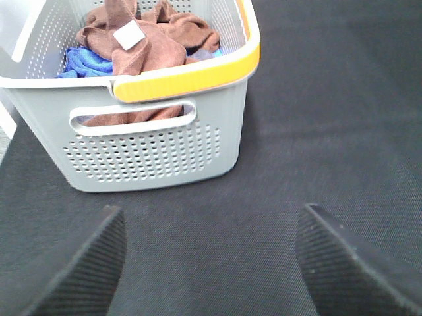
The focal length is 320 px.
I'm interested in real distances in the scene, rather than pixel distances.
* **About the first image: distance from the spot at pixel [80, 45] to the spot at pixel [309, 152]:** 42 cm
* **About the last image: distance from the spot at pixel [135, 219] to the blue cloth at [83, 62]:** 25 cm
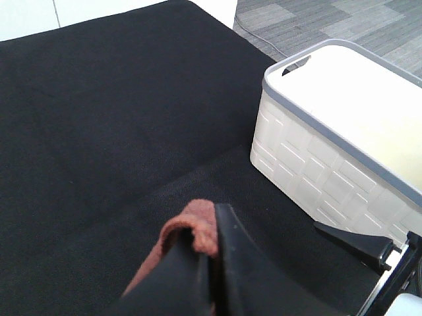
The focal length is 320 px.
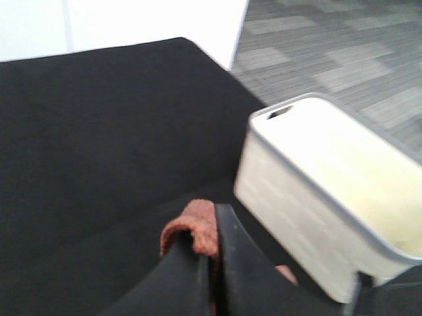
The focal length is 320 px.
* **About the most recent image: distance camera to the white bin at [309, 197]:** 56 cm
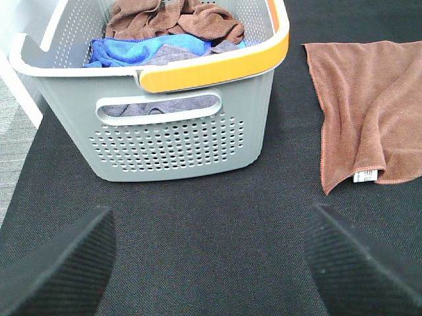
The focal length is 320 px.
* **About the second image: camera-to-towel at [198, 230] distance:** 9 cm
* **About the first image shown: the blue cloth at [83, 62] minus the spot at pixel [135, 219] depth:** 8 cm
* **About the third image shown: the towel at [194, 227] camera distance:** 10 cm
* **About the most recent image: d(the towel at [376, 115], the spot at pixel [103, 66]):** 39 cm
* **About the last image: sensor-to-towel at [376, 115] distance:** 45 cm
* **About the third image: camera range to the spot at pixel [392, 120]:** 251 cm
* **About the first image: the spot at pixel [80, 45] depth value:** 57 cm
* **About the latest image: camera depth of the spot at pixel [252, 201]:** 40 cm
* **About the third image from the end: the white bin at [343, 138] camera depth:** 46 cm
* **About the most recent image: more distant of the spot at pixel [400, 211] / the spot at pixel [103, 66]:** The spot at pixel [103, 66]
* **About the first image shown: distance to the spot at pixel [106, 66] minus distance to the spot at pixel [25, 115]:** 17 cm
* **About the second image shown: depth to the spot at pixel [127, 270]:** 51 cm
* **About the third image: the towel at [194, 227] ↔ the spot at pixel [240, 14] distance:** 151 cm
